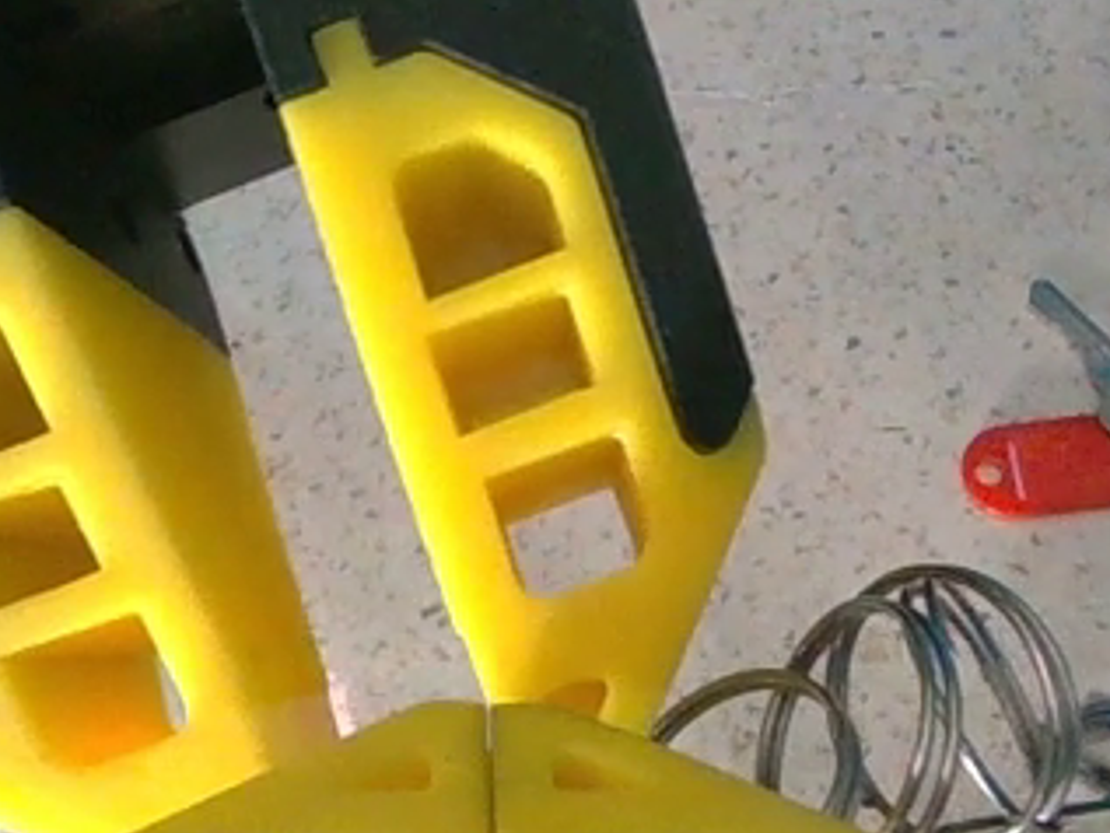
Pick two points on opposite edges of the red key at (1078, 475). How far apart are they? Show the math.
Physical size: about 2.1 cm
Opposite edges: (1071, 419), (1083, 510)
Size in the image = sqrt((1083 - 1071)^2 + (510 - 419)^2) = 92 px
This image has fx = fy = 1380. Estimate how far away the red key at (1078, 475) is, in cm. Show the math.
Distance = focal length * physical size / size in the image = 1380 * 2.1 / 92 = 31.5 cm
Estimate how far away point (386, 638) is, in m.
0.343
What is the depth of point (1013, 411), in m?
0.321
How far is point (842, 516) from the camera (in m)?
0.322
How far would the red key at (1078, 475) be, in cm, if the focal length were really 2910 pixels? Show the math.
Distance = focal length * physical size / size in the image = 2910 * 2.1 / 92 = 66.4 cm
